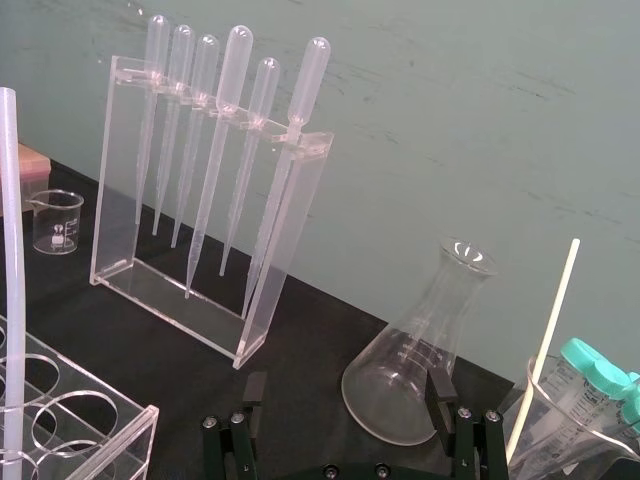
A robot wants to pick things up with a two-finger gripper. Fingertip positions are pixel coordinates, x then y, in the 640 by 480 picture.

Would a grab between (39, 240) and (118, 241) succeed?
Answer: No

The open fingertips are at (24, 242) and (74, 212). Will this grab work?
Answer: Yes

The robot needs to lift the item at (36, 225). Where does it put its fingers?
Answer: [[14, 226], [94, 229]]

